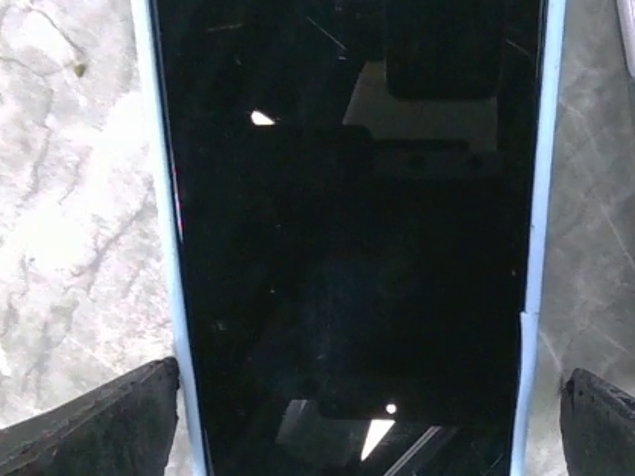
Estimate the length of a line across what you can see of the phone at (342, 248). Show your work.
Real size ≈ 7.6 cm
Endpoints: (166, 248), (541, 248)
Apparent size = 541 - 166 = 375 px
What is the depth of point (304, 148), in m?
0.126
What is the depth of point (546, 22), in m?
0.117
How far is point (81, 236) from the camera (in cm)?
14.3
